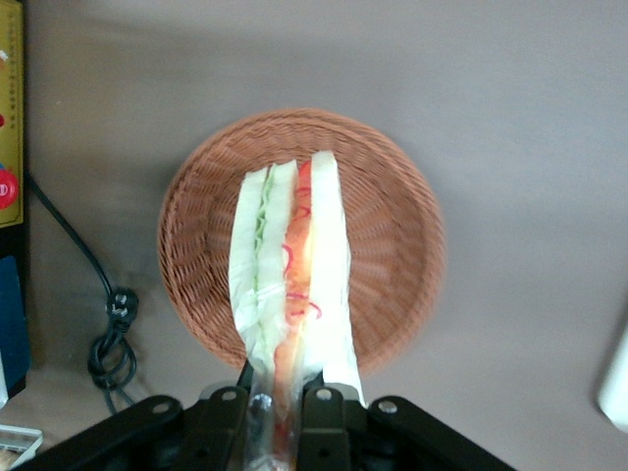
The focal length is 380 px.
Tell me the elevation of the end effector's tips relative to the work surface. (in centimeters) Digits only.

28.5

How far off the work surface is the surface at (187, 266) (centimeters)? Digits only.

3.6

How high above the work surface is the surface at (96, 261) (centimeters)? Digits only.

0.0

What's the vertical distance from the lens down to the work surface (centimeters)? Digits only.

42.9

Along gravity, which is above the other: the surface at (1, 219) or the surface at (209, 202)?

surface at (1, 219)

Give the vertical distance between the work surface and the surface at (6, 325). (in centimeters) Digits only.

6.2

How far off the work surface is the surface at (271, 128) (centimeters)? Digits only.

4.5

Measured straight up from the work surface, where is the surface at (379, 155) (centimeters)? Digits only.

5.0

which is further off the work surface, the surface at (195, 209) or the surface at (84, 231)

surface at (195, 209)

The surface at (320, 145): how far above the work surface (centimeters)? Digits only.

2.5

